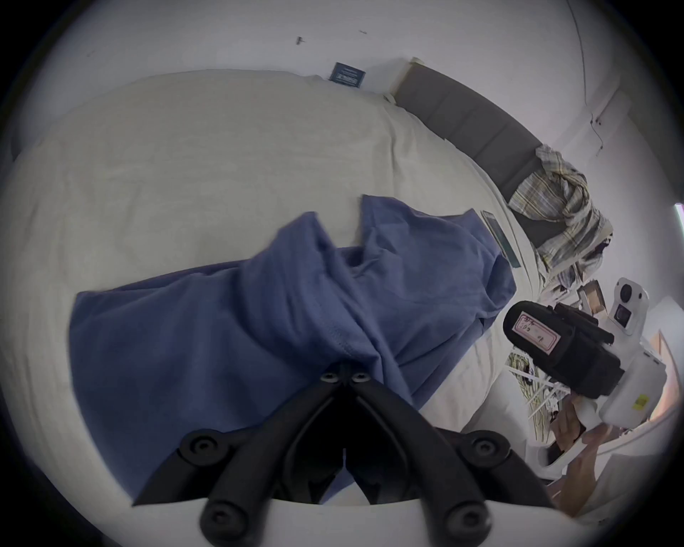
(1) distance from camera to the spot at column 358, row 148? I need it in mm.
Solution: 295 mm
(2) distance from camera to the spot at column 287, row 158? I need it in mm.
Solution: 213 mm
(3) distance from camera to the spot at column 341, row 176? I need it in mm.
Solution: 237 mm
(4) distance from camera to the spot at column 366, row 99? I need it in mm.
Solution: 592 mm
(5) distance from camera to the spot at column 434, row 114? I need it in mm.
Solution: 665 mm
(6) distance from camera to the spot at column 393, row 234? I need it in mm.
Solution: 196 mm
